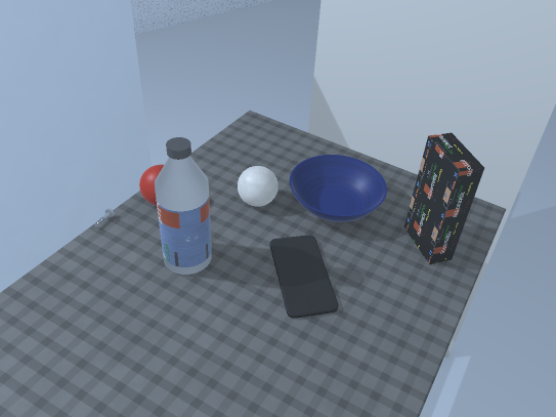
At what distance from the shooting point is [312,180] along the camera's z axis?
0.95 meters

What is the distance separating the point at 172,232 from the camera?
0.74 m

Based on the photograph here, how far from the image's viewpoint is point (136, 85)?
128.9 cm

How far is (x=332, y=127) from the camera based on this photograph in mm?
1442

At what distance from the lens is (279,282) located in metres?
0.79

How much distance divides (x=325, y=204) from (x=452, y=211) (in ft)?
0.77

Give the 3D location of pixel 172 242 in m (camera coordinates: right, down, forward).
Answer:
(-0.142, 0.046, 0.757)

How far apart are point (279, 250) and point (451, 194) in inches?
10.57

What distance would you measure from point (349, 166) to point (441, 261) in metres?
0.24

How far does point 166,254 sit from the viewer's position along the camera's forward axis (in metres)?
0.79

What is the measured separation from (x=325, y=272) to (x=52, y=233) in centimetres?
72.2

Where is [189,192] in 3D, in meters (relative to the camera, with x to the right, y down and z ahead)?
(-0.111, -0.021, 0.705)

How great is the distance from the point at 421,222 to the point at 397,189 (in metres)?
0.15

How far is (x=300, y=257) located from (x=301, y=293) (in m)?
0.07

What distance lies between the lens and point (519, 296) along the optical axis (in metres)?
1.90

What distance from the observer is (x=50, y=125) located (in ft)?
3.69

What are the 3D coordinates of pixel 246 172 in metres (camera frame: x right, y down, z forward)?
(-0.050, -0.058, 0.884)

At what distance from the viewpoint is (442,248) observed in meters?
0.81
